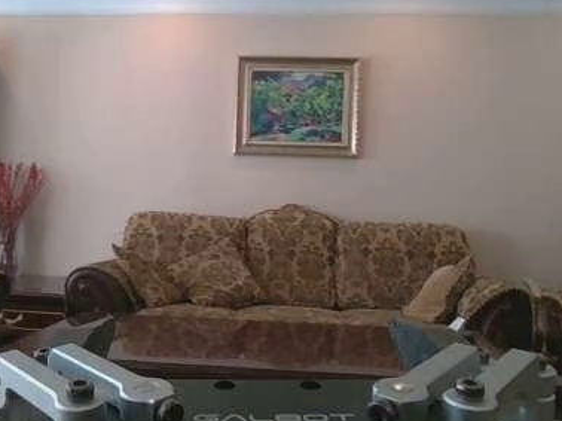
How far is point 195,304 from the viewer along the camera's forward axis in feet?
10.374

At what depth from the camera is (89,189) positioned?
3.805 metres

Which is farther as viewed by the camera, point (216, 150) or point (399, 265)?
point (216, 150)

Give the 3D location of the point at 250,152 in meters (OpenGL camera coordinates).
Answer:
(-0.206, 0.379, -3.805)

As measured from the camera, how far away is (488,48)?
3813 mm

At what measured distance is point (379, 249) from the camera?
3.468 metres

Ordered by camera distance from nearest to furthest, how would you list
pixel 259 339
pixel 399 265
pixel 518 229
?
pixel 259 339 < pixel 399 265 < pixel 518 229

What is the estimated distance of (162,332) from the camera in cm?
214.2

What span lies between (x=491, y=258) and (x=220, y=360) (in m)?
2.540

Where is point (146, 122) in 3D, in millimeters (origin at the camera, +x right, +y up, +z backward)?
(-902, 585, -3814)

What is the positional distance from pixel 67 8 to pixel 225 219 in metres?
1.845

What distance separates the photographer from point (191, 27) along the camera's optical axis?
382.5 centimetres

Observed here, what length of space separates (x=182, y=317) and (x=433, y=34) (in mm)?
2512

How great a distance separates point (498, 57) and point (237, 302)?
228.0 centimetres

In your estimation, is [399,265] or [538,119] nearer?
[399,265]

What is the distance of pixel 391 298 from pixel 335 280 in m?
0.332

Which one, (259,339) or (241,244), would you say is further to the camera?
(241,244)

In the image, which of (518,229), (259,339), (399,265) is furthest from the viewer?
(518,229)

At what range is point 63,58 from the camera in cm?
382.3

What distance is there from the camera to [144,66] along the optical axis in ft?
12.537

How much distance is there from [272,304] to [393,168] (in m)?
1.181

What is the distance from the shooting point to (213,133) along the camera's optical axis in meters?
3.811

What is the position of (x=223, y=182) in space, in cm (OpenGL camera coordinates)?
(-38.2, 18.4, -380.5)
